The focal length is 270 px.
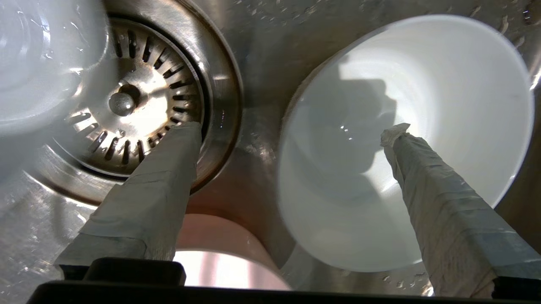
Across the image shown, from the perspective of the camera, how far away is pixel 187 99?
168 mm

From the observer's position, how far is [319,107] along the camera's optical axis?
0.18m

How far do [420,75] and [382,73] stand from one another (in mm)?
26

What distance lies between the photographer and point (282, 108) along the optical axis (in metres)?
0.19

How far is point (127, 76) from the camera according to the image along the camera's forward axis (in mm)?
160

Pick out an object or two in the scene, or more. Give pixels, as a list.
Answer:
- drain strainer (127, 97)
- pink bowl (211, 261)

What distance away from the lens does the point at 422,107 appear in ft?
0.61

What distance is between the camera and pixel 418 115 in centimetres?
18.7

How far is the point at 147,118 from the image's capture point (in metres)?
0.17

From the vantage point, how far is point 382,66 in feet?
0.56

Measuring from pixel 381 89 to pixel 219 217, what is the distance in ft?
0.45

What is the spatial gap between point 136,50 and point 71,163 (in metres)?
0.08

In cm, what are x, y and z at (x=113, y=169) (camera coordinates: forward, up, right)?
(16.0, -0.9, -9.4)

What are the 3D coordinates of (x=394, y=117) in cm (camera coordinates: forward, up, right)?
(18.9, 2.5, 8.5)
